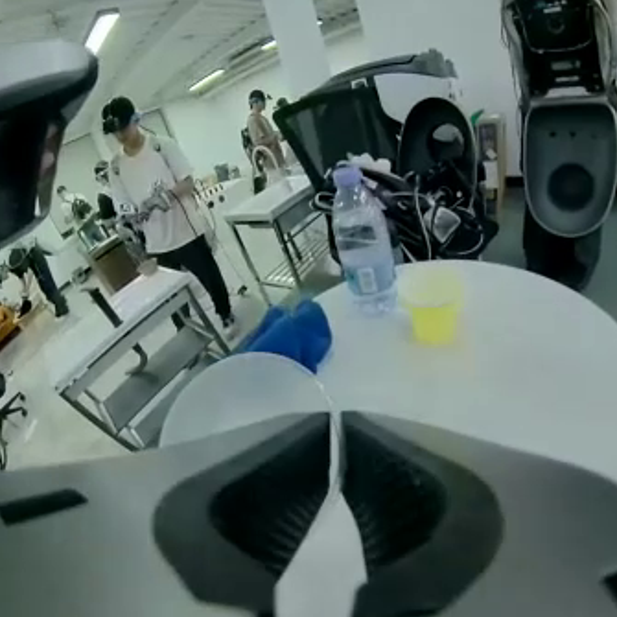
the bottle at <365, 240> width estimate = 6.2 centimeters
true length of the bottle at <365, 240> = 19.5 centimeters
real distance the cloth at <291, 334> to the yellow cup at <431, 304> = 15.9 centimeters
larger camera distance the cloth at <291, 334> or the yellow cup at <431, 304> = the cloth
